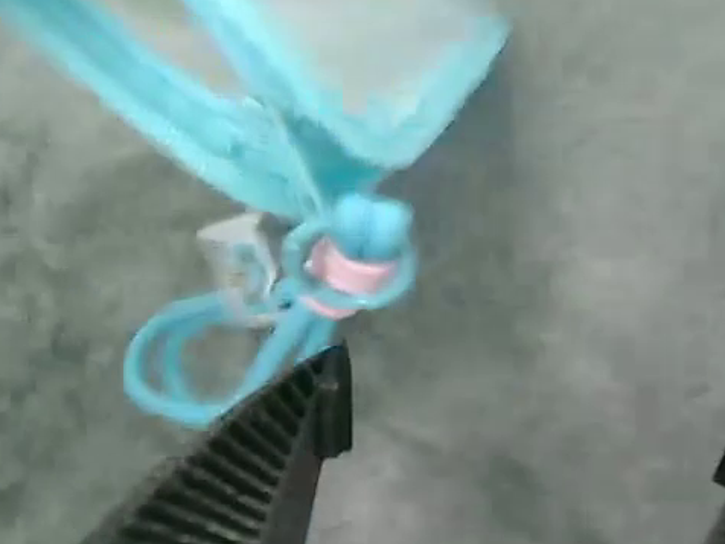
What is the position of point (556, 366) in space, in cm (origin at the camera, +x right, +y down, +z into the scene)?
(7.0, 3.4, 25.0)

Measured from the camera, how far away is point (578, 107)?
284 millimetres

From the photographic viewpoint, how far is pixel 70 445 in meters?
0.223

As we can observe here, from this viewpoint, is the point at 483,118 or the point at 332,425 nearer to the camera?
the point at 332,425

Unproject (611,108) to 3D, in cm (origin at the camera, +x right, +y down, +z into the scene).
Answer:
(10.4, -6.8, 28.5)

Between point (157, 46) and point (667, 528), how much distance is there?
0.257 m

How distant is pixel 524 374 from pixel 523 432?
20 millimetres

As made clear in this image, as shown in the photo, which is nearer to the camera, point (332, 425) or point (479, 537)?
point (332, 425)

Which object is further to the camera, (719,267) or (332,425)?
(719,267)

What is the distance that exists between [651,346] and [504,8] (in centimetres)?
15.4

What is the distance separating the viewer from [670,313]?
0.261 m

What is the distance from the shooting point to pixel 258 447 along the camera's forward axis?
0.103 metres

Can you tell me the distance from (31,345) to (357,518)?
0.395 feet

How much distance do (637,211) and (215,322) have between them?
0.553 feet

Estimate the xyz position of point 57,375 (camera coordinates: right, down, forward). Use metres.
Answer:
(-0.099, 0.033, 0.229)

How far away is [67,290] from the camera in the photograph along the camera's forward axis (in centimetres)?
23.8

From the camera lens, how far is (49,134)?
10.01 inches

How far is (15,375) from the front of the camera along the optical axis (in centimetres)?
22.8

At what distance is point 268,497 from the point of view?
3.74 inches

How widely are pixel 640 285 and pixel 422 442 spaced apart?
104 millimetres

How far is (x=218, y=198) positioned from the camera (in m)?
0.254
